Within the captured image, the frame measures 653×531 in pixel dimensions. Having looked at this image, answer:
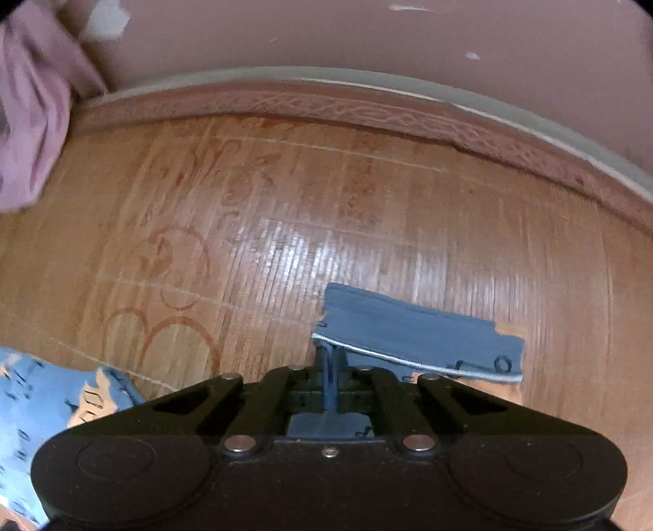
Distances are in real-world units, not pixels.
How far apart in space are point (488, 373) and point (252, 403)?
0.507 ft

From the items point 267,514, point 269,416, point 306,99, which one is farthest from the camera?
point 306,99

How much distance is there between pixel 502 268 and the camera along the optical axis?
0.19 metres

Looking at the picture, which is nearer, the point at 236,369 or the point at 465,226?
the point at 236,369

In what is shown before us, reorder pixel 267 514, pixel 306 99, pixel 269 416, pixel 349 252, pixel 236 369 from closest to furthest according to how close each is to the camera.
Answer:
1. pixel 267 514
2. pixel 269 416
3. pixel 236 369
4. pixel 349 252
5. pixel 306 99

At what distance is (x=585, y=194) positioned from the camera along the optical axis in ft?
0.69

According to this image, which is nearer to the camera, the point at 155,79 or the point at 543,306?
the point at 543,306

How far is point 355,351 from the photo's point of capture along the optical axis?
0.561 feet

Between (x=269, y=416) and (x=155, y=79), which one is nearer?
(x=269, y=416)

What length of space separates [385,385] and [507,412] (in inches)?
1.45

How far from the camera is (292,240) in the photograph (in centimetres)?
19.2

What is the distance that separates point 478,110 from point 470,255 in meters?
0.16

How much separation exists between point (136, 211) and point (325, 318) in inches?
6.68

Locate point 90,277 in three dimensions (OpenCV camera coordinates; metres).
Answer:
(-0.189, -0.004, 0.183)

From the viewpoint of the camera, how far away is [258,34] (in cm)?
22.8

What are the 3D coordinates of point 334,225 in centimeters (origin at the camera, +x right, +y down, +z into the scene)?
(0.2, -3.7, 19.5)

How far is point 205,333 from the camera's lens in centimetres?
17.3

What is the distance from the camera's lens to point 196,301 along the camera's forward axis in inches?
7.06

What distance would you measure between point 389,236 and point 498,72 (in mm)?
219

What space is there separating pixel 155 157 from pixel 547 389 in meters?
0.36

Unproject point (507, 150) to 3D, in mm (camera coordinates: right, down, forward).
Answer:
(157, -118, 217)

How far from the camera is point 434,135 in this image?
0.719 feet

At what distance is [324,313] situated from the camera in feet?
0.58
